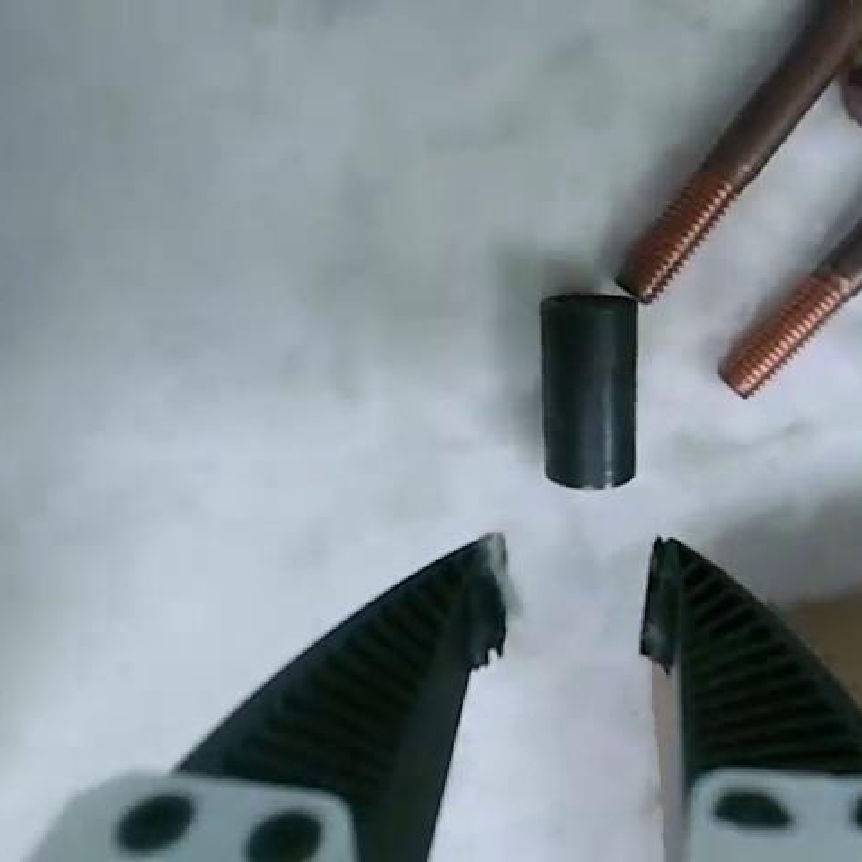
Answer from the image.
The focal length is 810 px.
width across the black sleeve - 1.8 cm.
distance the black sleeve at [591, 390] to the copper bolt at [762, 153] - 5.6 cm.
